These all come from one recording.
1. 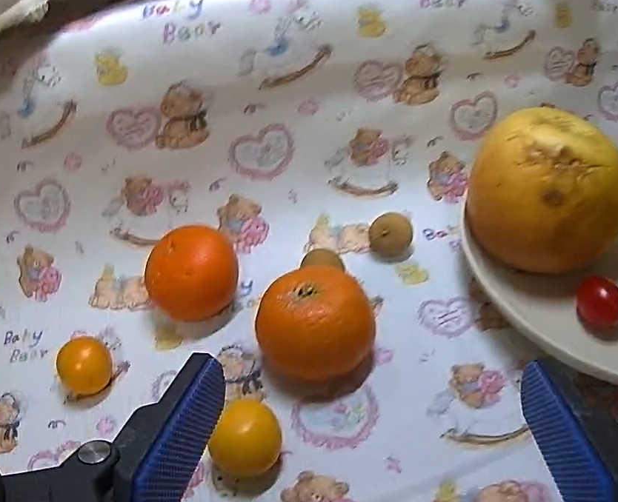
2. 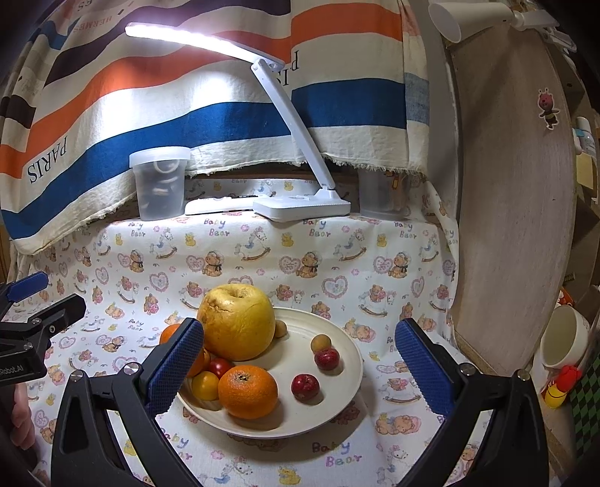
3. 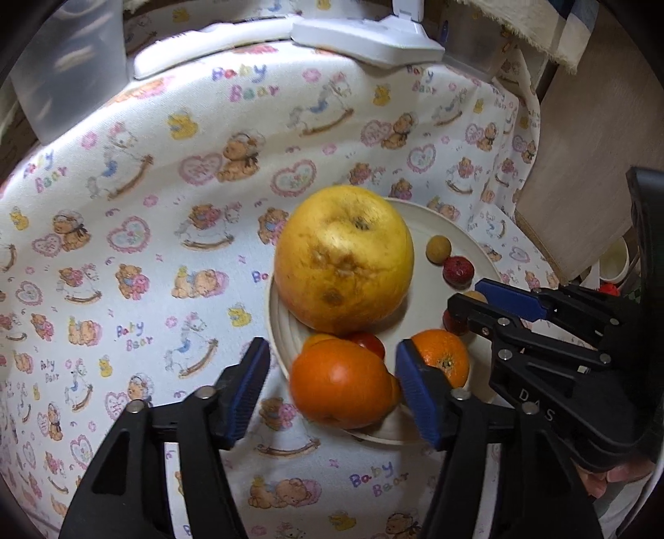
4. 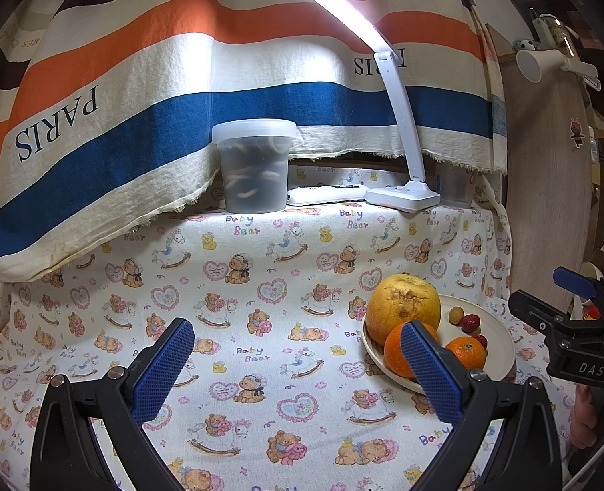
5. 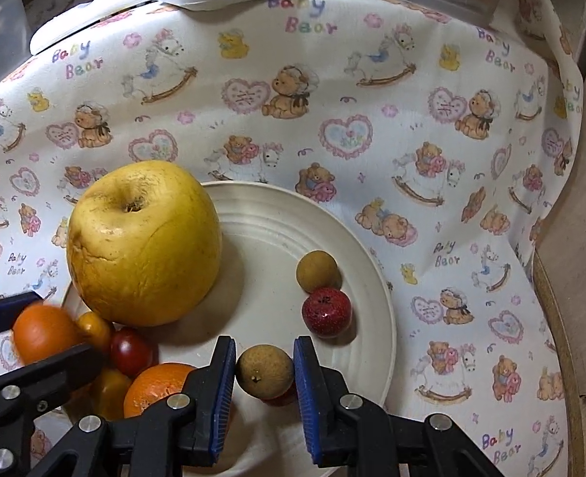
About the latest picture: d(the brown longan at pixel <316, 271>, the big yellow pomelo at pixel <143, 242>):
93 mm
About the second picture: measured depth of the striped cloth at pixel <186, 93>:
281 mm
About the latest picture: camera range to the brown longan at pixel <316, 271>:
164 mm
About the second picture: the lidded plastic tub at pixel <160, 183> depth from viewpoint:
280 mm
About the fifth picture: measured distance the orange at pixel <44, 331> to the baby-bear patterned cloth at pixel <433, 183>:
246 mm
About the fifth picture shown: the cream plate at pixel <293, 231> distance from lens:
191 mm
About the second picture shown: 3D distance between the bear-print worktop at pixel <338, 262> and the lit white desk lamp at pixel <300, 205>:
93 mm
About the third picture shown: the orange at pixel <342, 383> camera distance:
98 mm
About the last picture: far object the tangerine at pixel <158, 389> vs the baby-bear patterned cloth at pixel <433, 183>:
The baby-bear patterned cloth
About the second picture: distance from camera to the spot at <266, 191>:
388 mm
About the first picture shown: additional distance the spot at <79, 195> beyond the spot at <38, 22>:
50 mm
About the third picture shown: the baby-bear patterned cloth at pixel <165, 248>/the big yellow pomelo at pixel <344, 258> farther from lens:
The baby-bear patterned cloth
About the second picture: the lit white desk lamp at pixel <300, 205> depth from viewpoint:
288 mm
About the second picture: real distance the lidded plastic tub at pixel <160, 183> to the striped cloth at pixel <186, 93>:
165 mm
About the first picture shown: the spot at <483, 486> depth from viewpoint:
146 mm
